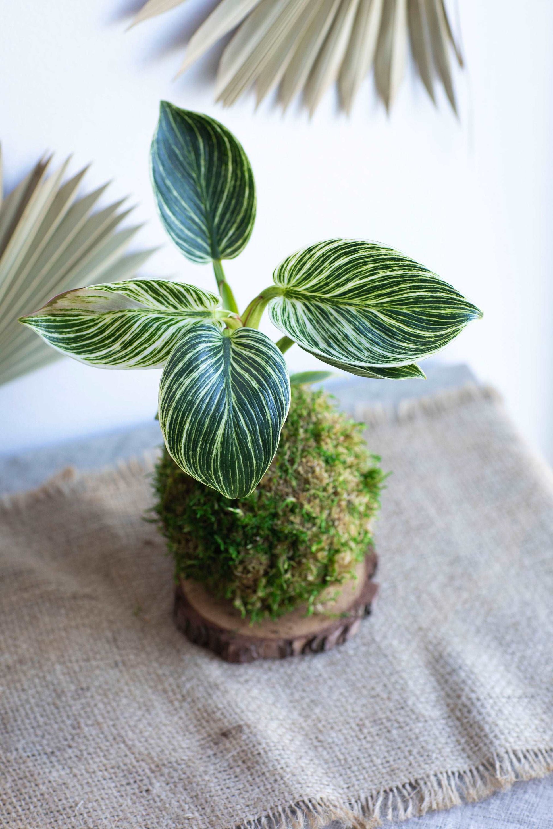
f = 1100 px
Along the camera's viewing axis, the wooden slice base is 580 millimeters out.
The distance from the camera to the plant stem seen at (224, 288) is 522 millimeters.
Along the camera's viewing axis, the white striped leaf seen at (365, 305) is 475 millimeters out.
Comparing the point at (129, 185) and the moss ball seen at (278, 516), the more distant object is the point at (129, 185).
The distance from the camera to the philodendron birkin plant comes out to 482 millimeters.
